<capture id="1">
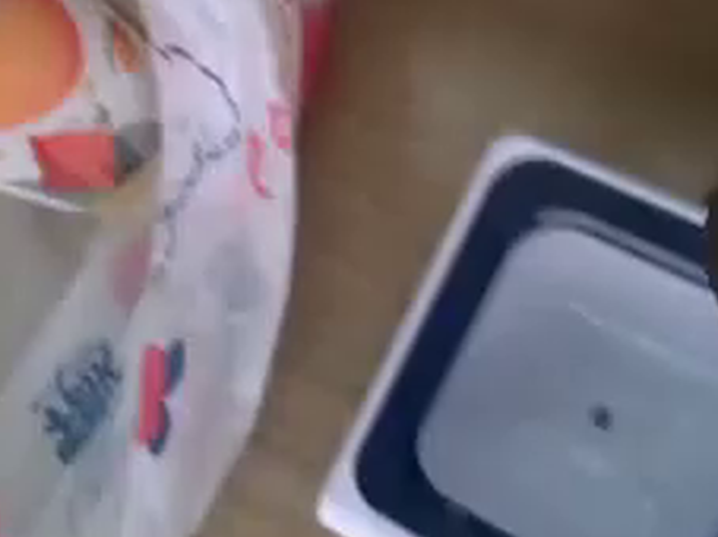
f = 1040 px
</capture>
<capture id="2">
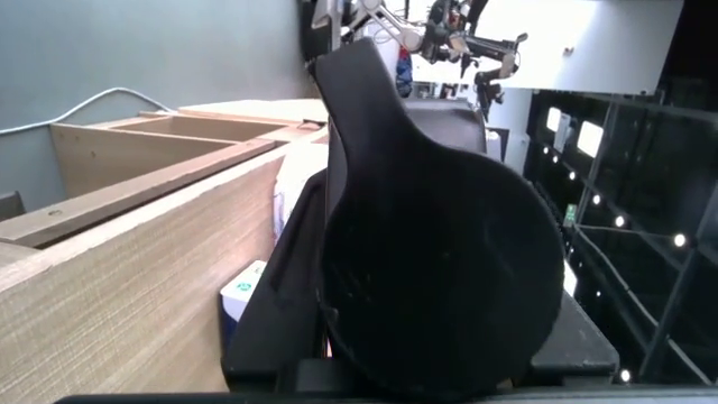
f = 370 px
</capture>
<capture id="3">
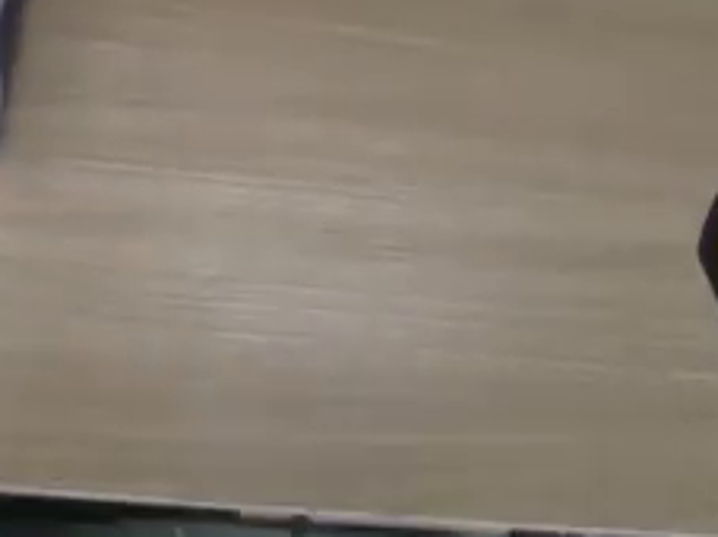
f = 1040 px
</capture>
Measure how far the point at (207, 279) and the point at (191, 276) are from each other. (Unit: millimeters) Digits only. 7
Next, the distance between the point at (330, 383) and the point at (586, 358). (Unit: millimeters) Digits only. 105
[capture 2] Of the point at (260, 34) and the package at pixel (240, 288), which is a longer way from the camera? point at (260, 34)
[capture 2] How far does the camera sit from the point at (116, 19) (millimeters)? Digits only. 1037
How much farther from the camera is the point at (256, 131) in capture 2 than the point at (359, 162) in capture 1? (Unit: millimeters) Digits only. 714
